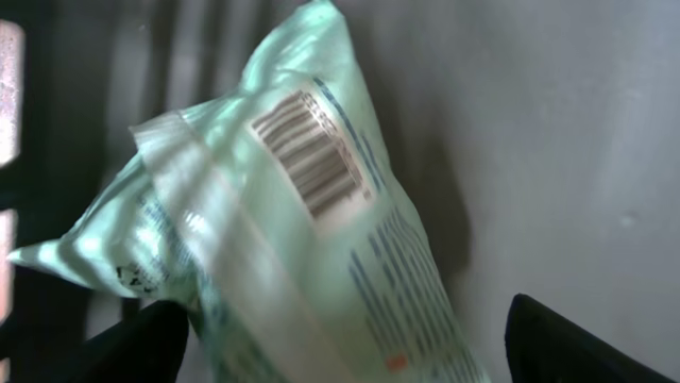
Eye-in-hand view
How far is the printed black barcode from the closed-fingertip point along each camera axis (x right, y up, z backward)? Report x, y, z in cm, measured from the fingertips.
(-1.0, 4.9, 1.3)
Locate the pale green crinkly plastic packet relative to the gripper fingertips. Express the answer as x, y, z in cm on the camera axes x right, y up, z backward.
(-1.9, 2.7, 1.7)
